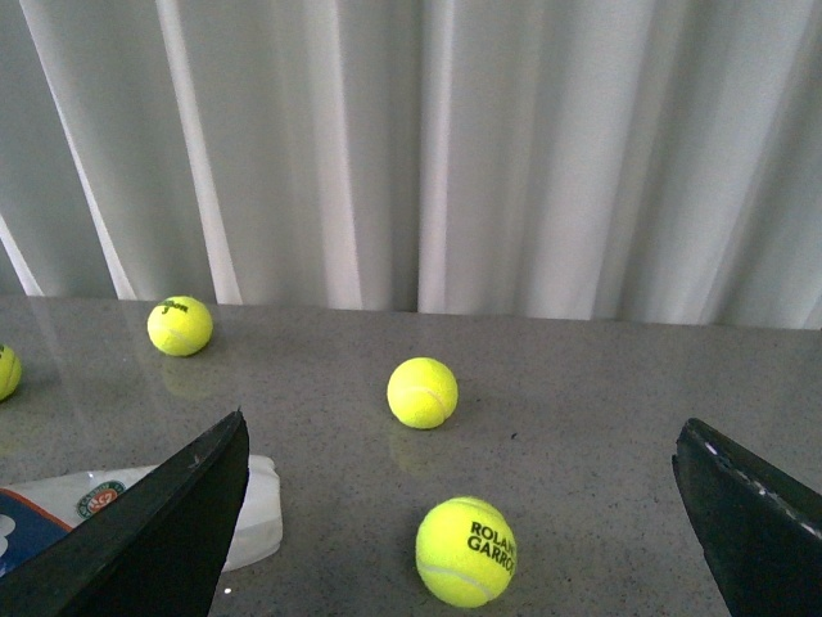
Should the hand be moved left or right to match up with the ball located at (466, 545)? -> right
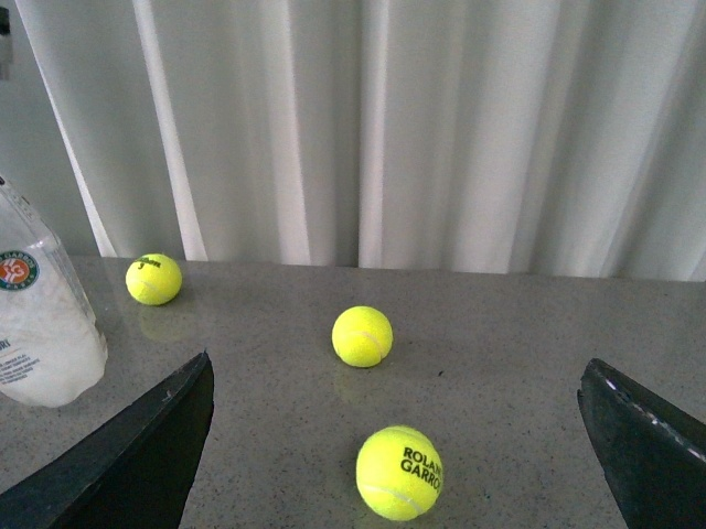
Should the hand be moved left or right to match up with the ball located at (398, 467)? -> right
